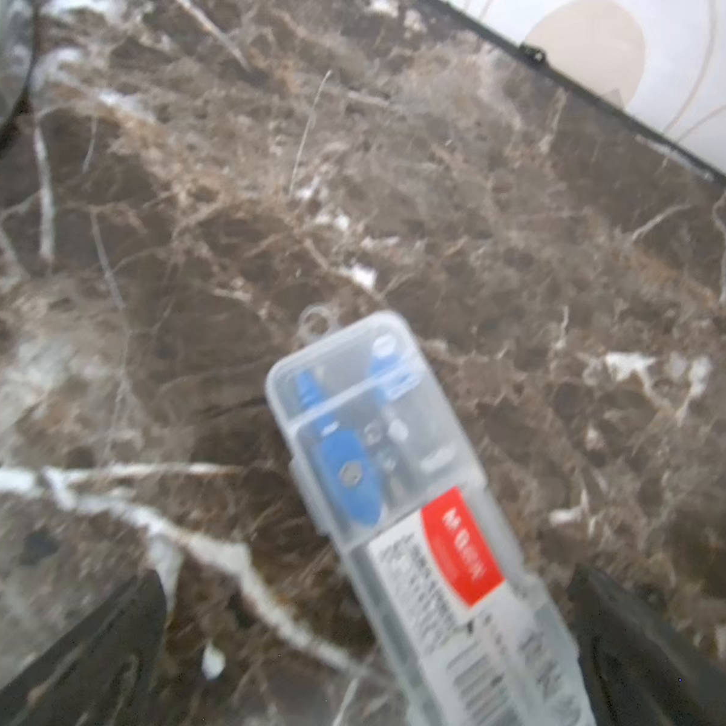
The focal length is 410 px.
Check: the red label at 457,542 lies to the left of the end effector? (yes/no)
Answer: no
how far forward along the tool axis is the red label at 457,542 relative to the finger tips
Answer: The forward distance from the fingertips along the tool axis to the red label at 457,542 is 0.008 m.
